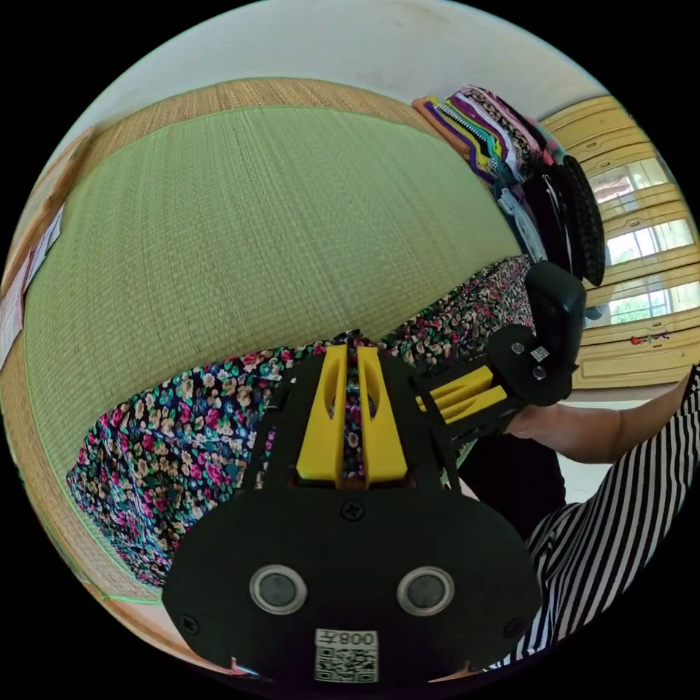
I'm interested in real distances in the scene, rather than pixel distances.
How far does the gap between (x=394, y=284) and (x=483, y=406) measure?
162mm

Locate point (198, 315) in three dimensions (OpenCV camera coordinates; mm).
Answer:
(-129, -34, 140)

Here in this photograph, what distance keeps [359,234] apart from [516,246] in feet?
1.75

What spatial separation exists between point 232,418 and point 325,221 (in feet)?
0.68

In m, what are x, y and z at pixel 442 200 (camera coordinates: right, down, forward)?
(0.159, -0.281, 0.290)

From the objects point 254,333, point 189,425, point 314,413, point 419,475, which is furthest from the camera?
point 254,333

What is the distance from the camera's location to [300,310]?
17.7 cm

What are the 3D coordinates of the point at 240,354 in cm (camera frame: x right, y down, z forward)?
(-9.3, -0.2, 15.4)

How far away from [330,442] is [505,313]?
15.20 inches

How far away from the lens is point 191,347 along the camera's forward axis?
0.14 metres

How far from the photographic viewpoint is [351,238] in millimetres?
204

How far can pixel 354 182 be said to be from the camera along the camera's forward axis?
21.3cm

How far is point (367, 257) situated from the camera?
0.21 meters

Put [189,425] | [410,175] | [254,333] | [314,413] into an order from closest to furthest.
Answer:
[314,413] → [189,425] → [254,333] → [410,175]

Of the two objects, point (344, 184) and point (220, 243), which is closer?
point (220, 243)

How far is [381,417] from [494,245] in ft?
1.59

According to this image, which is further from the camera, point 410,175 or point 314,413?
point 410,175

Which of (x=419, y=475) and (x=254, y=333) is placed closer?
(x=419, y=475)

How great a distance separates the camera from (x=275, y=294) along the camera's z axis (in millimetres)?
168

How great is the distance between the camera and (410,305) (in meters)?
0.23

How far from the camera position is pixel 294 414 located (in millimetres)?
80

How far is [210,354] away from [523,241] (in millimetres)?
747

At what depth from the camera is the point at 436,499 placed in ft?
0.16
